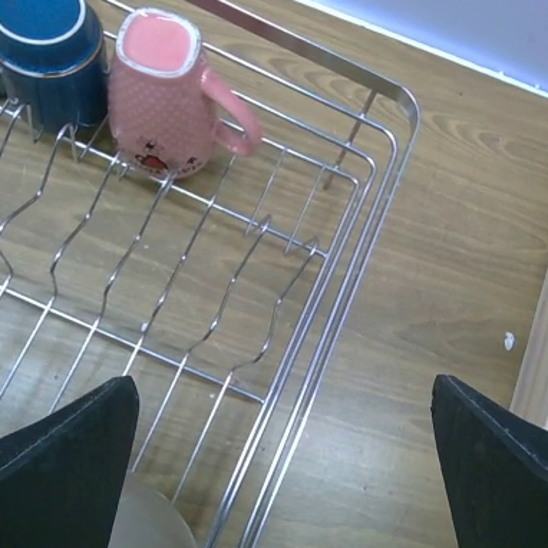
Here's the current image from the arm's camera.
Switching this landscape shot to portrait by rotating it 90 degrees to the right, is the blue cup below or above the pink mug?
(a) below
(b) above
(b)

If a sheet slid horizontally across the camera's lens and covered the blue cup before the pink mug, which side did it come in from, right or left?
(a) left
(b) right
(a)

